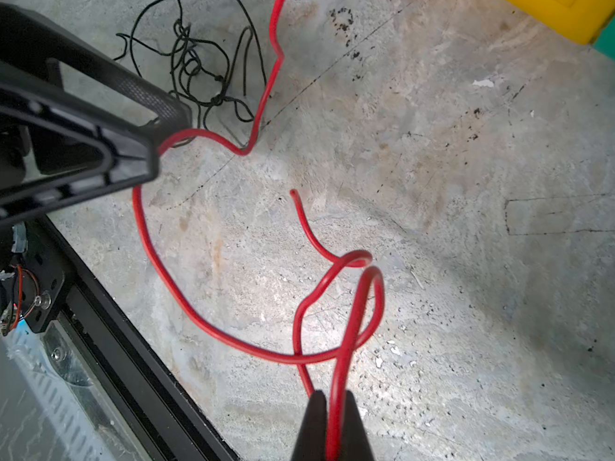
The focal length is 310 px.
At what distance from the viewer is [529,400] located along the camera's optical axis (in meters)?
0.157

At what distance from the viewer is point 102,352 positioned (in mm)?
294

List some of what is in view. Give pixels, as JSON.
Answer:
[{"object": "knotted black cable", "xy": [199, 64]}]

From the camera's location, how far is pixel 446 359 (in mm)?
176

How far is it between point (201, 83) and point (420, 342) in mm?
254

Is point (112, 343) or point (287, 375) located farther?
point (112, 343)

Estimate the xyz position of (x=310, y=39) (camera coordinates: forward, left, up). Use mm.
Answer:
(231, -4, 132)

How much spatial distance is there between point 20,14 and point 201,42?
15.9 centimetres

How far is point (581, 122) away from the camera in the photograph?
0.156 m

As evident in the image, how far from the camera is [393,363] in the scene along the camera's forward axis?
0.188m

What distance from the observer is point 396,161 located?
197mm

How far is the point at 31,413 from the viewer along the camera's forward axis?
326 millimetres

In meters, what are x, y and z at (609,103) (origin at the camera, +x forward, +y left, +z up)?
(0.151, -0.157, 0.062)

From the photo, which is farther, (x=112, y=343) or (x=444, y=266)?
(x=112, y=343)

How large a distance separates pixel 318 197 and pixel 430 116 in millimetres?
87

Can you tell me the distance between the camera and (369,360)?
0.195m

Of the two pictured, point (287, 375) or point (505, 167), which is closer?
point (505, 167)

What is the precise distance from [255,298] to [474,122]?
0.593 ft
